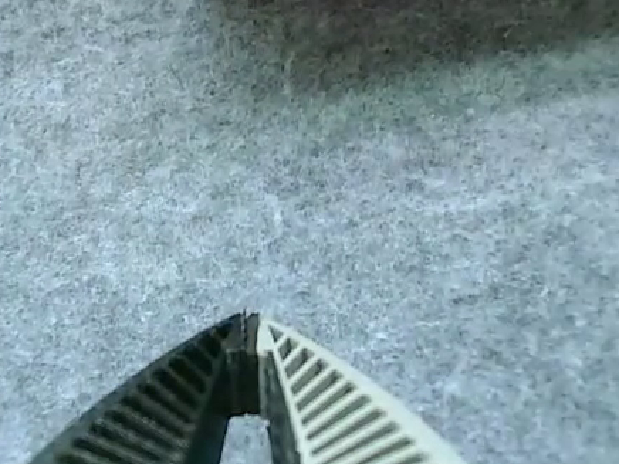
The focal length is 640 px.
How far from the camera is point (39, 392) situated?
0.136 metres

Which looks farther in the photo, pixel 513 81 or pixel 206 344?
pixel 513 81

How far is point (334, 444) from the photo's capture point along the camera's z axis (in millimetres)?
92

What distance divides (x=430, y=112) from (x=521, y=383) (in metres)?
0.059

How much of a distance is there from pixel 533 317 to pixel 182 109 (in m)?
0.087

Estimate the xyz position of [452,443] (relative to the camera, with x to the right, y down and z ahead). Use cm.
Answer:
(2.8, 4.2, 12.9)

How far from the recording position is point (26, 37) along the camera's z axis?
15.0 cm

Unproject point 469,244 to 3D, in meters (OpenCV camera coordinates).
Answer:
(0.033, 0.003, 0.135)

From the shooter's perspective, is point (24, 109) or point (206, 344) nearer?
point (206, 344)

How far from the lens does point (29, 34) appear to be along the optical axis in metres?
0.150

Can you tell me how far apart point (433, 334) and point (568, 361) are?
0.086ft

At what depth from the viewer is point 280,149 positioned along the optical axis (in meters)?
0.141

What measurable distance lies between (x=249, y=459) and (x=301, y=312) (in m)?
0.031

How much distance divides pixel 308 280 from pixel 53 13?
89 mm

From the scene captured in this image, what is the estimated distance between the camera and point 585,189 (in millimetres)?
136

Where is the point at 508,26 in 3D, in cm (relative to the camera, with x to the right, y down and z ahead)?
(4.3, -4.5, 14.2)

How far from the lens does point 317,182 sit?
140 mm

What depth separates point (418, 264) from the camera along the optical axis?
0.444ft

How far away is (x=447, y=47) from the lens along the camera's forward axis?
0.468ft
